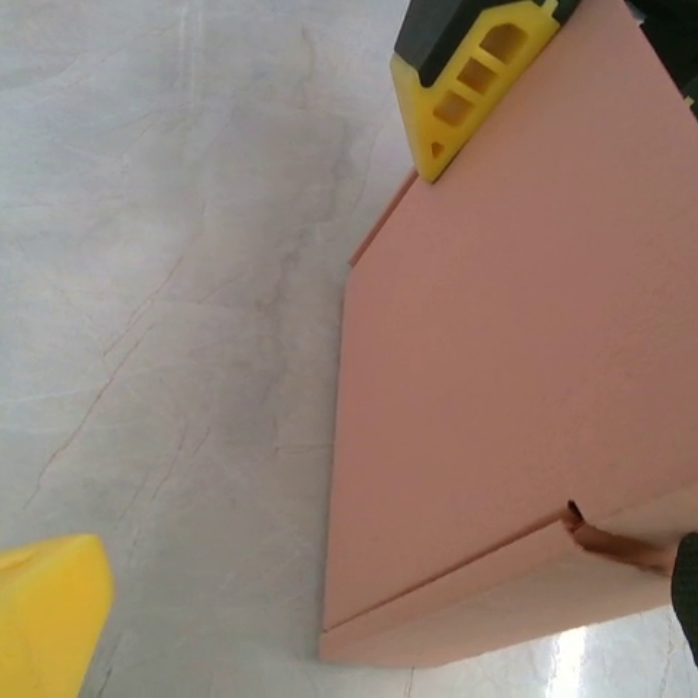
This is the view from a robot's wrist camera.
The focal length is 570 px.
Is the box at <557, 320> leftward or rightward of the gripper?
right
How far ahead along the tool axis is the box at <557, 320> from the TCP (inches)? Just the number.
1.4
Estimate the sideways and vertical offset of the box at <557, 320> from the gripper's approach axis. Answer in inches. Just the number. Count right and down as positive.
(1.3, -1.1)
